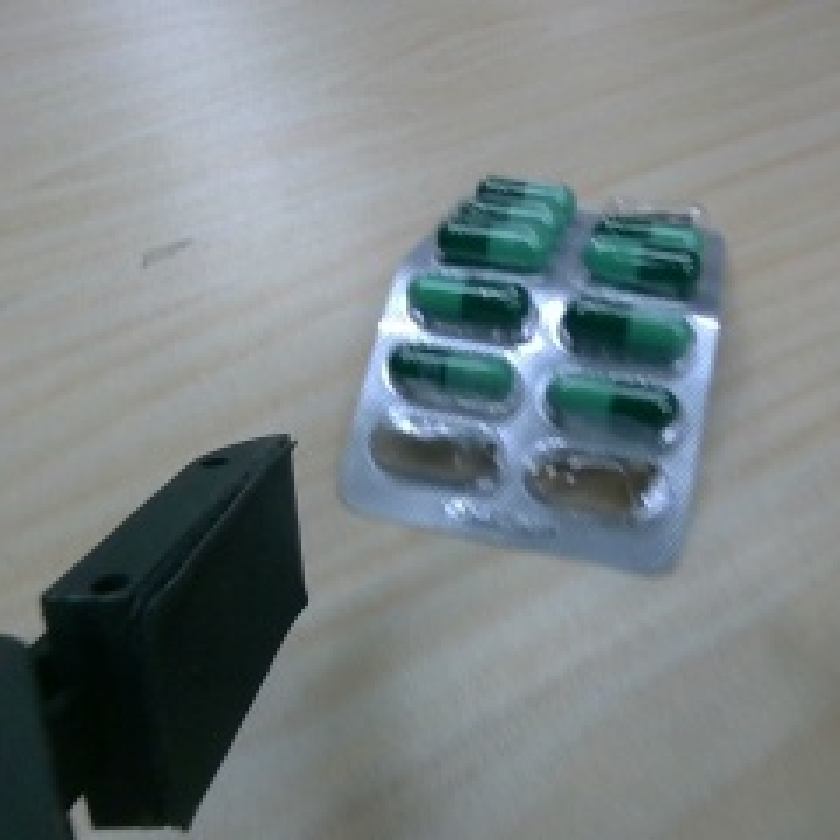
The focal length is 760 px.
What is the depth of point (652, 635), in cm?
11.5
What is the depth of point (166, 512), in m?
0.073
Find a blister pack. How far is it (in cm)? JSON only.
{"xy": [526, 432], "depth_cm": 12.5}
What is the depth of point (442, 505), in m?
0.126
